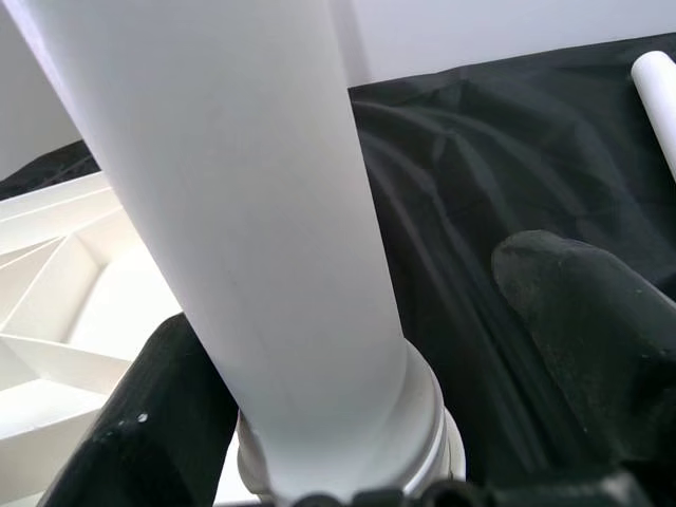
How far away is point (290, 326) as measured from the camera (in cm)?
6.3

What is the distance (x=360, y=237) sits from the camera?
0.065 m

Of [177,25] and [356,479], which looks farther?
[356,479]

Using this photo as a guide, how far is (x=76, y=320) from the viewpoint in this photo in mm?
278

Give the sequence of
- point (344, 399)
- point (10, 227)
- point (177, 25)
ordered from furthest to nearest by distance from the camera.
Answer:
point (10, 227) > point (344, 399) > point (177, 25)

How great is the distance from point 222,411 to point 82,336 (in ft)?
0.794

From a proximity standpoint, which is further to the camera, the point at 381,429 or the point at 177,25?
the point at 381,429

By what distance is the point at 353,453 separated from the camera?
0.076 metres

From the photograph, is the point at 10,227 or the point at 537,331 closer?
the point at 537,331

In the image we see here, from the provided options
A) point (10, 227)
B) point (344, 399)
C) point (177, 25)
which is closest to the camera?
point (177, 25)

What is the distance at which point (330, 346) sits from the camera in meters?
0.067

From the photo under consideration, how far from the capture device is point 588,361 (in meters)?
0.069

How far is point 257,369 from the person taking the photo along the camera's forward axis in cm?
6.8

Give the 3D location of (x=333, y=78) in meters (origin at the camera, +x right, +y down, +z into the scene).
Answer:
(-0.001, -0.024, 0.059)

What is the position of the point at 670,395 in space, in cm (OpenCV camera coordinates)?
(4.4, 2.0, 5.7)

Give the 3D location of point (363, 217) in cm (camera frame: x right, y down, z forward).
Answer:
(0.4, -0.5, 6.5)

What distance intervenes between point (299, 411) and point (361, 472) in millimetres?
17

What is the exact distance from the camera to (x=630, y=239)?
25.4 cm

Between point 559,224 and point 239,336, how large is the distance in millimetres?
269

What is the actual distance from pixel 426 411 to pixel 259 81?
0.219ft

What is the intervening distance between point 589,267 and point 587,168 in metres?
0.293

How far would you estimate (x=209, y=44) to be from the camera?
5.2 cm
